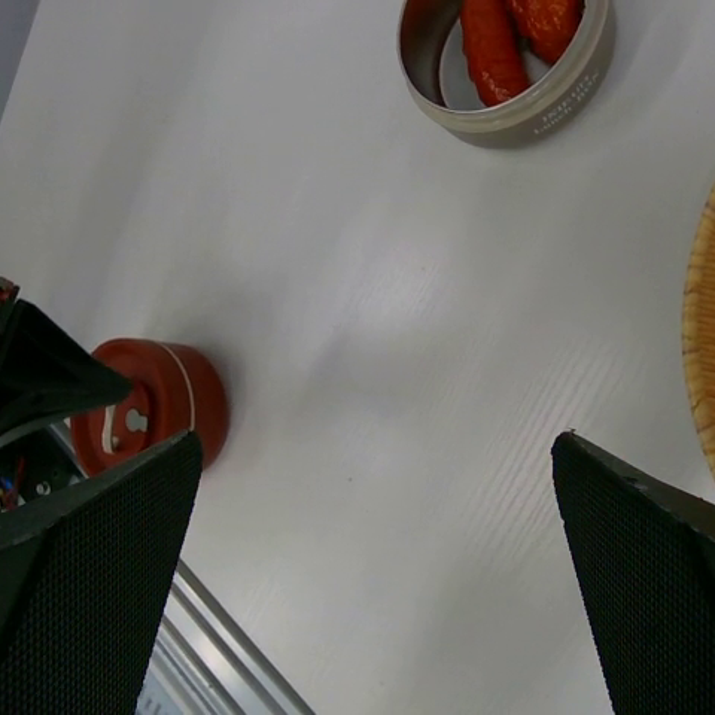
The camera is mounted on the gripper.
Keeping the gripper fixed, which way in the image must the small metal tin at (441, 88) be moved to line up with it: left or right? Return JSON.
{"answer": "left"}
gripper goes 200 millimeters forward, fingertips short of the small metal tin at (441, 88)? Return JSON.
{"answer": true}
